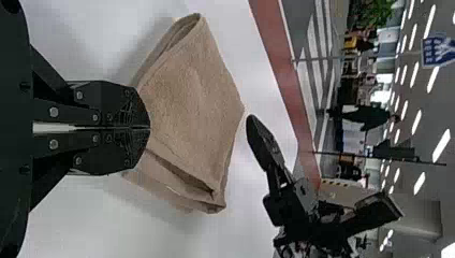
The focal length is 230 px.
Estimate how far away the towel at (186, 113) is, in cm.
29.6
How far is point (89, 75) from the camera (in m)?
0.213
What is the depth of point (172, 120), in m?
0.282
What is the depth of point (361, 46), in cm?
832.9
